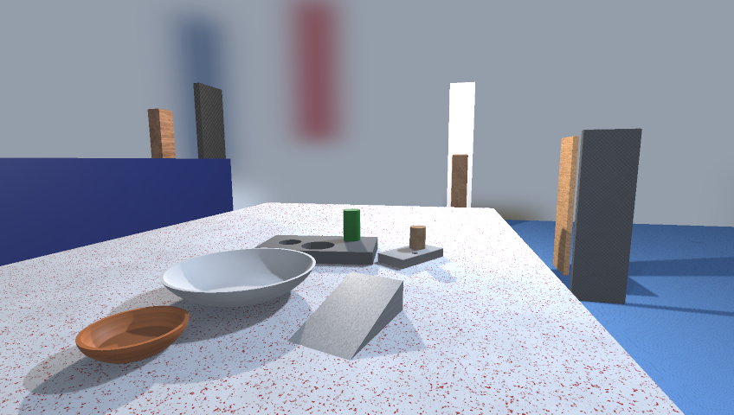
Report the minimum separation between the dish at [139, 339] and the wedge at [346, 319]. 2.9 inches
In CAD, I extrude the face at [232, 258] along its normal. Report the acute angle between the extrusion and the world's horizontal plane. 39 deg
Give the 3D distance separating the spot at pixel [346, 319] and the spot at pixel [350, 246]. 8.0 inches
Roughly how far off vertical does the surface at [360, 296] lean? 74 deg
